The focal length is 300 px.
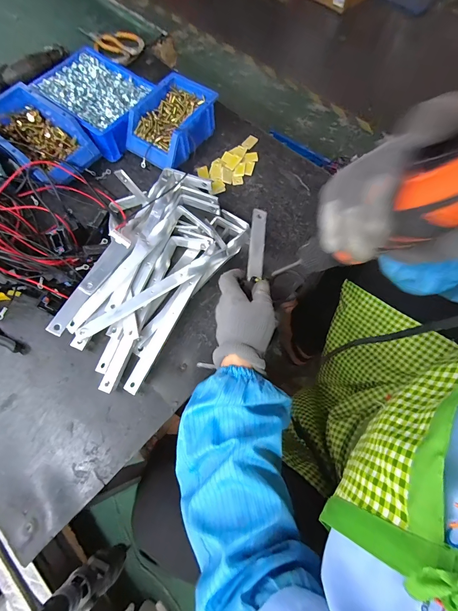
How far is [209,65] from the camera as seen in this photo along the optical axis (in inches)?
73.60

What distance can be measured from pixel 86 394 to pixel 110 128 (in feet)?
1.410

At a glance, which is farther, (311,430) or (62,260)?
(311,430)

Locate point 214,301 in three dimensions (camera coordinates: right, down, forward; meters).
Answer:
(-0.022, -0.007, 0.458)

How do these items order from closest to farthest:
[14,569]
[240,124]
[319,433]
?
[14,569], [319,433], [240,124]

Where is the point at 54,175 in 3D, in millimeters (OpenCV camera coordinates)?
(-296, -221, 508)

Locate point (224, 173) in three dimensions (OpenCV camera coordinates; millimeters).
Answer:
(-8, -238, 538)

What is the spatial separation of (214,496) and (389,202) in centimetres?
28.1

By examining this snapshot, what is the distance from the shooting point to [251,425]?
305 mm

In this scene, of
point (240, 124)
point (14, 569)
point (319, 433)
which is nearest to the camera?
point (14, 569)

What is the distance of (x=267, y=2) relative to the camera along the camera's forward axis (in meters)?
2.035

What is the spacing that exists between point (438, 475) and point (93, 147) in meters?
0.624

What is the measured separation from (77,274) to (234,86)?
1.866 m

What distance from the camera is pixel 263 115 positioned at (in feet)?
5.848

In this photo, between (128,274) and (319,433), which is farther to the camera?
(319,433)

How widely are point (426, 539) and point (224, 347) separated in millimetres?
216

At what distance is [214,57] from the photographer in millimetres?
1917

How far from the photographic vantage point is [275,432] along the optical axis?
313 mm

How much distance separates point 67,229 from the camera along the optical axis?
0.454m

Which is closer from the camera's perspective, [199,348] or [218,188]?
[199,348]

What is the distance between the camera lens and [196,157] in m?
0.565

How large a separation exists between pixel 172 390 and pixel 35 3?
0.988 meters

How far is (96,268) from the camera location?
0.443m
